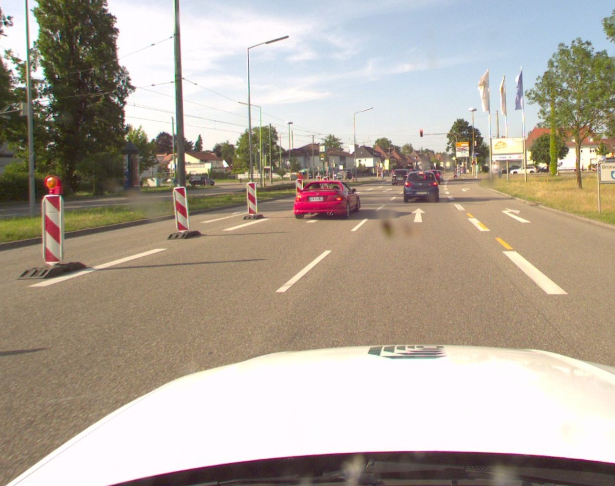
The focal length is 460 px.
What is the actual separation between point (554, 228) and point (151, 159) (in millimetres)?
81833

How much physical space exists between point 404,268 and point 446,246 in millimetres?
2204

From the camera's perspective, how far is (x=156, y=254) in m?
9.46

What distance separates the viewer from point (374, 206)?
19.4 meters

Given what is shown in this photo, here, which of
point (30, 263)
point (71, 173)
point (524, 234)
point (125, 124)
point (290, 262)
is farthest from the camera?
point (125, 124)

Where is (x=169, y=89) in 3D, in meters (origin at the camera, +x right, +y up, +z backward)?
(-5.77, 6.58, -20.74)

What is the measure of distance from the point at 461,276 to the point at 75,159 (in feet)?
180

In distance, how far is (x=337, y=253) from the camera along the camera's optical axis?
865 centimetres

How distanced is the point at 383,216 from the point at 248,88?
14494 mm

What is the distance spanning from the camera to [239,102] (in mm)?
48250

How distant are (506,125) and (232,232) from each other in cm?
3961

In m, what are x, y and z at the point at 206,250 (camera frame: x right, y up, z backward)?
(-1.81, -0.10, -9.58)

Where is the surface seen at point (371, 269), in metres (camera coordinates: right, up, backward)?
(1.03, -0.40, -7.17)

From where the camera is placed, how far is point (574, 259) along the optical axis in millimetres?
7158

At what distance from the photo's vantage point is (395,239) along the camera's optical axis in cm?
1000

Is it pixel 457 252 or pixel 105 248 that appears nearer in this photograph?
pixel 457 252

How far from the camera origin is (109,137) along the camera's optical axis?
5501 centimetres

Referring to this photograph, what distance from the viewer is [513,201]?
67.0ft

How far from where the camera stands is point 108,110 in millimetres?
53619

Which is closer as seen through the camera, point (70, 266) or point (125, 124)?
point (70, 266)

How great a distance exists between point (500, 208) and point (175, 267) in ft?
42.7

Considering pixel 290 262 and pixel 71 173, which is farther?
pixel 71 173

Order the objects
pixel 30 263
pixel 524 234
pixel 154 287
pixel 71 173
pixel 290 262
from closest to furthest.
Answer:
pixel 154 287, pixel 290 262, pixel 30 263, pixel 524 234, pixel 71 173
